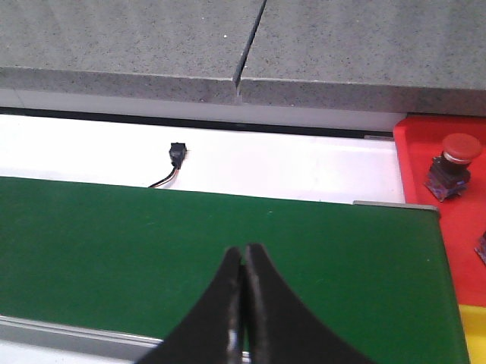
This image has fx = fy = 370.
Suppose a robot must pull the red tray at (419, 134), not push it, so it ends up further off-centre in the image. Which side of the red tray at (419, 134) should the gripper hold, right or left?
right
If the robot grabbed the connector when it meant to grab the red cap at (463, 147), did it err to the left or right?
left
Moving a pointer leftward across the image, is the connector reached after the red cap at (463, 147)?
yes
